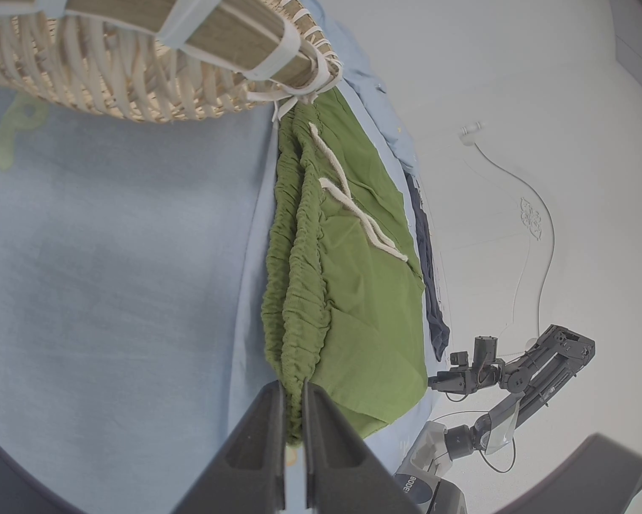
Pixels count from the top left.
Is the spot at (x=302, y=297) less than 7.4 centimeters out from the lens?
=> Nope
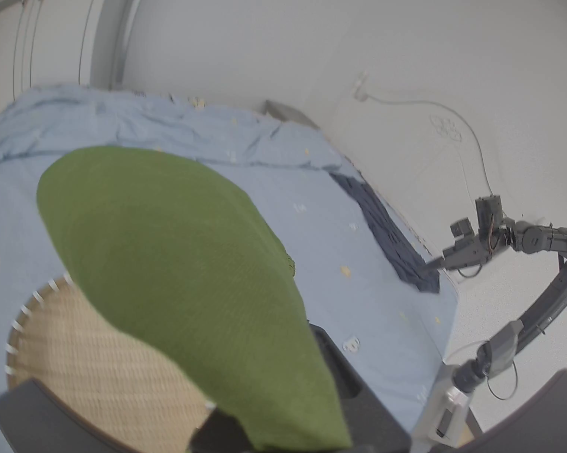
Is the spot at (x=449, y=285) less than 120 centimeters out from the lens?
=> Yep
